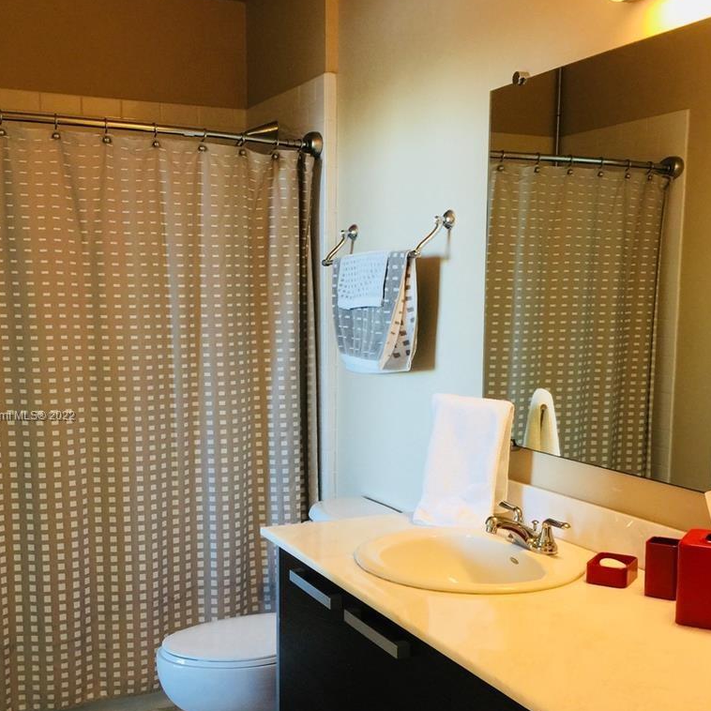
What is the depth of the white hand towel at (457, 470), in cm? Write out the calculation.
Opposite edges: (478, 397), (455, 529)
Actual size ≈ 33.9 cm
Size in the image = sqrt((478 - 455)^2 + (529 - 397)^2) = 134 px
Focal length ≈ 940 px
Depth = focal length * actual size / size in the image = 940 * 33.9 / 134 = 237.8 cm
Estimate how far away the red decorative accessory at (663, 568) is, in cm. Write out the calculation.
Opposite edges: (663, 536), (659, 599)
Actual size ≈ 12.0 cm
Size in the image = sqrt((663 - 659)^2 + (599 - 536)^2) = 63 px
Depth = focal length * actual size / size in the image = 940 * 12.0 / 63 = 179.0 cm
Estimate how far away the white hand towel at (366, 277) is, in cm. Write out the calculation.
Opposite edges: (363, 253), (363, 308)
Actual size ≈ 16.6 cm
Size in the image = 308 - 253 = 55 px
Depth = focal length * actual size / size in the image = 940 * 16.6 / 55 = 283.7 cm
